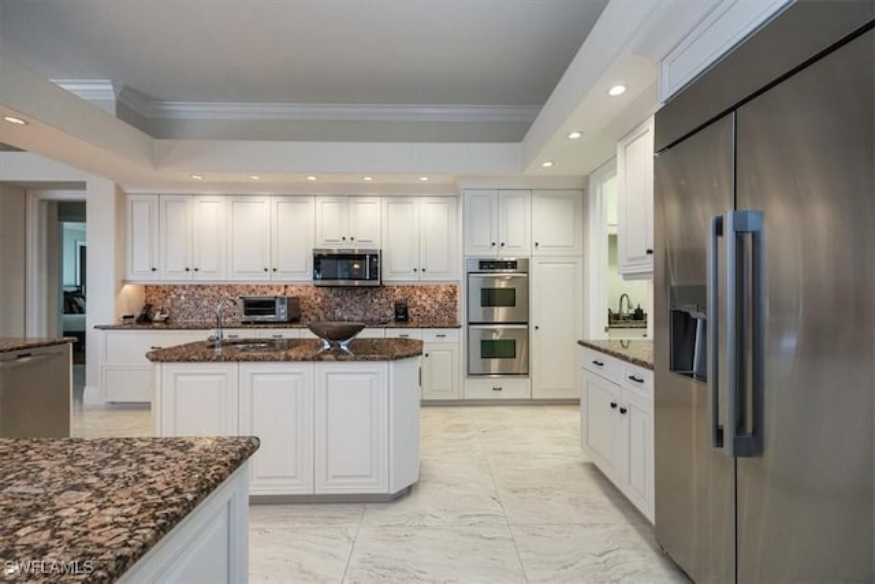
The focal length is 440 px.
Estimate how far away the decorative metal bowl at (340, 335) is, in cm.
256.6
